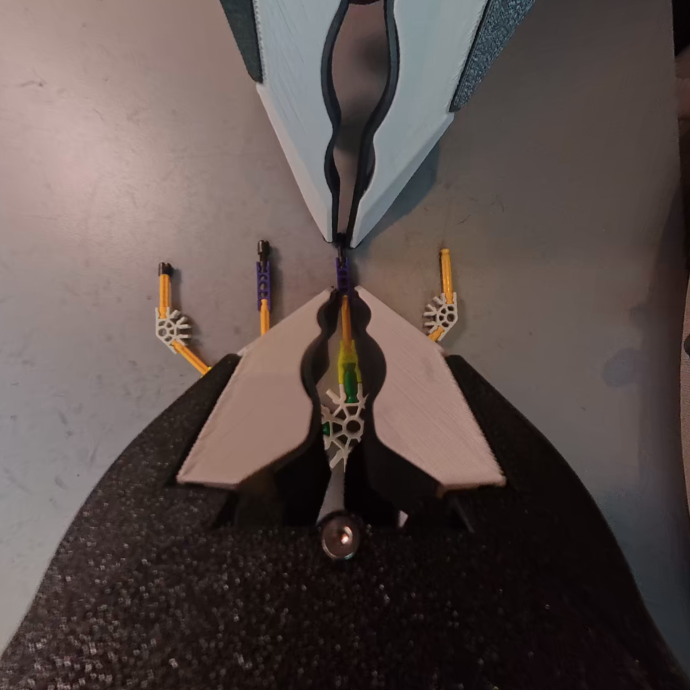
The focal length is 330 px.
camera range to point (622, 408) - 0.148 m
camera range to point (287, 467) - 0.069 m
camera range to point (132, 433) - 0.155 m
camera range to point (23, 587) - 0.155 m
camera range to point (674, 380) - 0.148 m
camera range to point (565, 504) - 0.062 m
